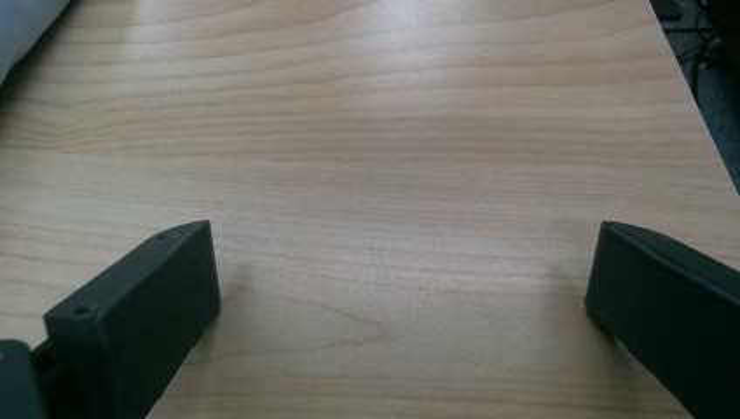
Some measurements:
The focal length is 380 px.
**distance from camera to the spot at x=693, y=27, in mm? Tell me briefly.**
I'd estimate 1140 millimetres.

**Say the depth of the spot at x=529, y=20. (Unit: mm) Tell me briefly.**
146 millimetres.

**Length of the straight line joining the spot at x=693, y=27 and the spot at x=203, y=196, in mm? Tell me briefly.**
Somewhere around 1553 millimetres.

**What's the distance to the spot at x=632, y=278 from the camera position, in mm? Tell me briefly.**
That's 72 millimetres.

**How far does the spot at x=201, y=353 sit from the spot at x=30, y=259, in mm? Tell me briefly.**
Approximately 56 millimetres.

